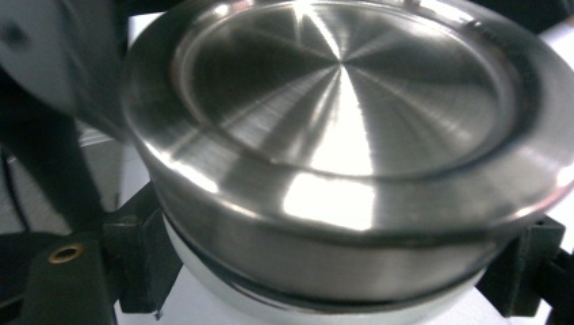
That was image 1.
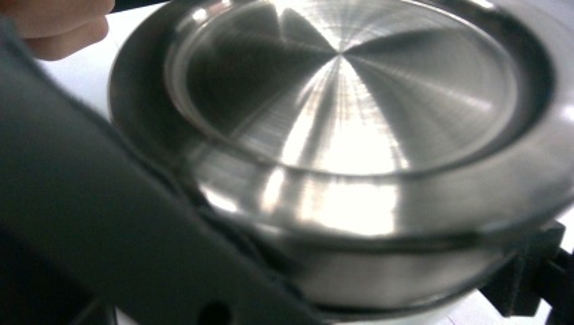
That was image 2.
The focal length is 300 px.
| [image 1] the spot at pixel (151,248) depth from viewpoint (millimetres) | 74 |
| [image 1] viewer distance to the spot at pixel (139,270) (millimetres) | 73 |
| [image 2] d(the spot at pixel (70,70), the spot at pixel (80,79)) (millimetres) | 23 |
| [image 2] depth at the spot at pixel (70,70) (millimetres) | 300 |
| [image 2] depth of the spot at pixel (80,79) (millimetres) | 291 |
